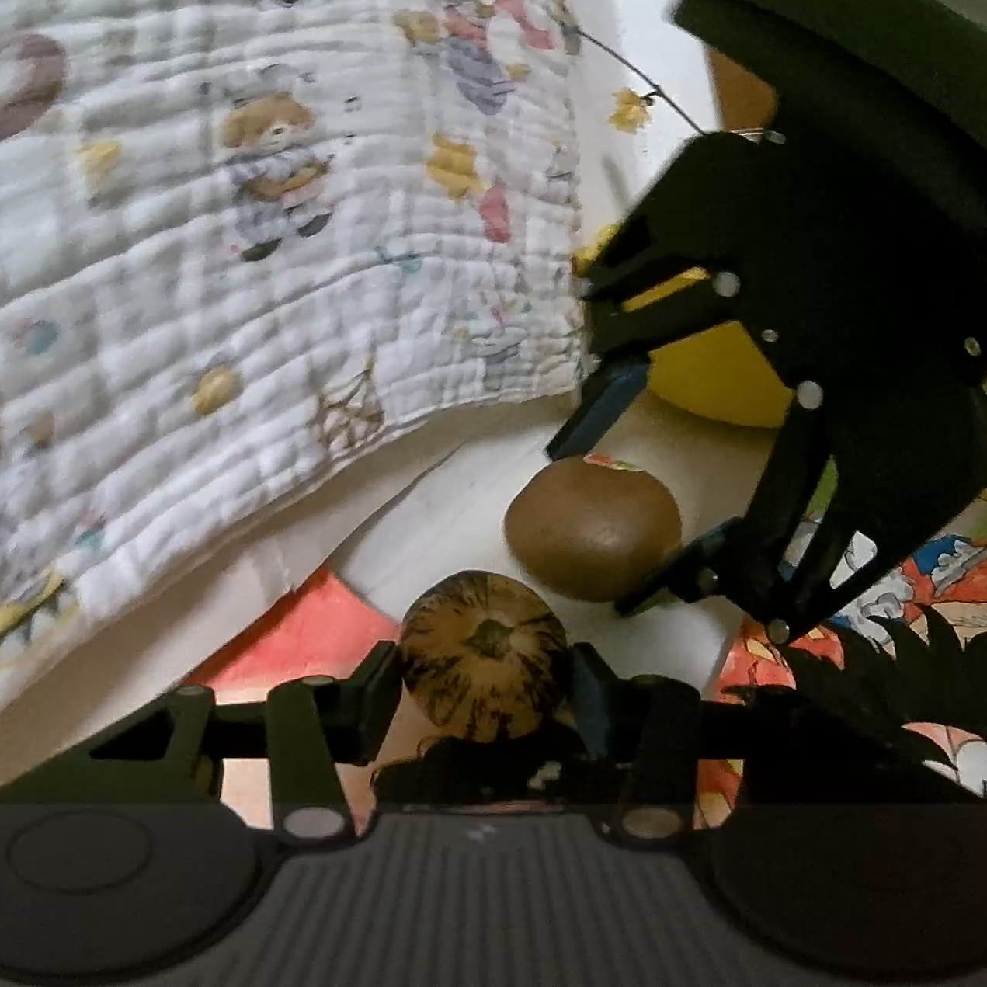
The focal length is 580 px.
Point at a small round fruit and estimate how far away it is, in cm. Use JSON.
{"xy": [484, 648], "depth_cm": 15.4}
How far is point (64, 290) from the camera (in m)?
0.106
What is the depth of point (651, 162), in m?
0.386
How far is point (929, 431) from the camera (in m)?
0.097
